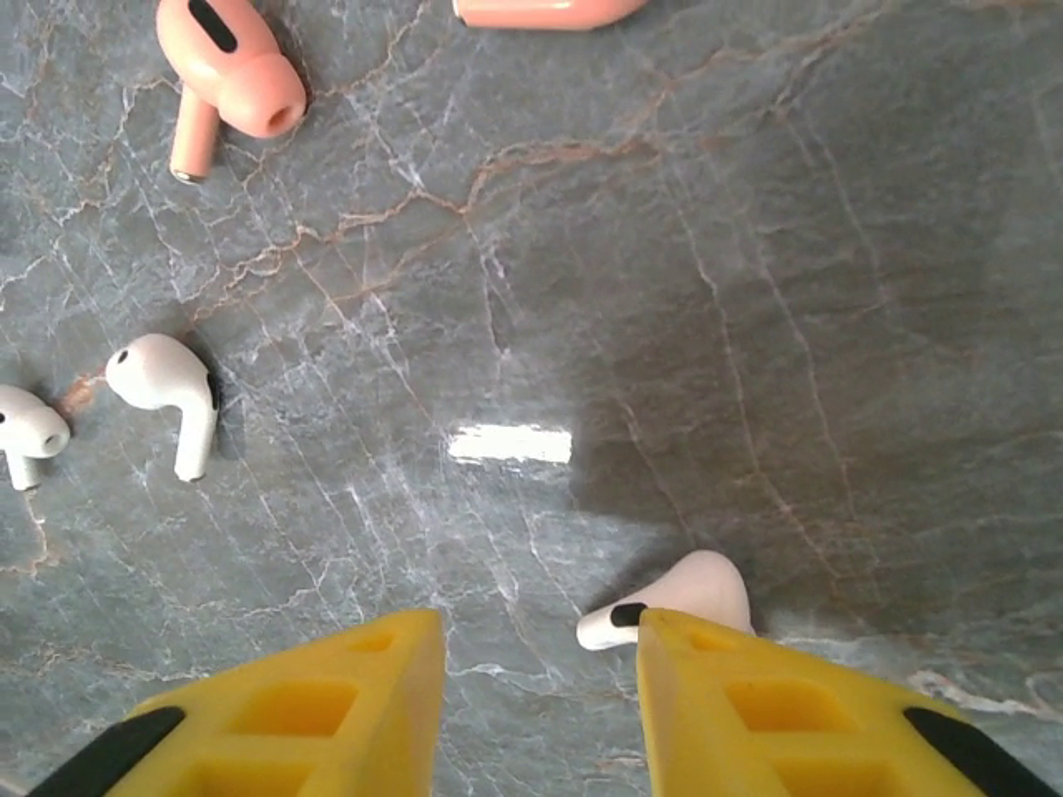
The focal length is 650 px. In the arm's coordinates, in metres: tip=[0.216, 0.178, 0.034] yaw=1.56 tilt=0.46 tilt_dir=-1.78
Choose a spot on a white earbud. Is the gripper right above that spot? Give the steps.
White earbud: at (688, 593)
Where the gripper would land: (593, 561)
Offset right in the image ~ 0.018 m
Offset up in the image ~ 0.003 m
Image right, in the arm's axes = (cos(yaw), sin(yaw)) = (cos(1.56), sin(1.56)) = (0.011, 1.000)
Image up, in the arm's axes = (-sin(yaw), cos(yaw)) = (-1.000, 0.011)
Move = offset right * image right + offset up * image up = 0.018 * (0.011, 1.000) + 0.003 * (-1.000, 0.011) = (-0.003, 0.018) m
Goal = tip + move = (0.216, 0.178) + (-0.003, 0.018) = (0.213, 0.196) m
Length of the move = sqrt((-0.003)**2 + 0.018**2) = 0.018 m
Lined up (within 0.02 m)? 0.018 < 0.02, so yes
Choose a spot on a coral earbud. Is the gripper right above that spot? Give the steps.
Coral earbud: at (226, 75)
Where the gripper would land: (593, 561)
Offset right in the image ~ -0.054 m
Offset up in the image ~ 0.075 m
Image right, in the arm's axes = (cos(yaw), sin(yaw)) = (cos(1.56), sin(1.56)) = (0.011, 1.000)
Image up, in the arm's axes = (-sin(yaw), cos(yaw)) = (-1.000, 0.011)
Move = offset right * image right + offset up * image up = -0.054 * (0.011, 1.000) + 0.075 * (-1.000, 0.011) = (-0.076, -0.053) m
Goal = tip + move = (0.216, 0.178) + (-0.076, -0.053) = (0.140, 0.125) m
Length of the move = sqrt((-0.076)**2 + (-0.053)**2) = 0.093 m
Lined up (within 0.02 m)? 0.093 >= 0.02, so no
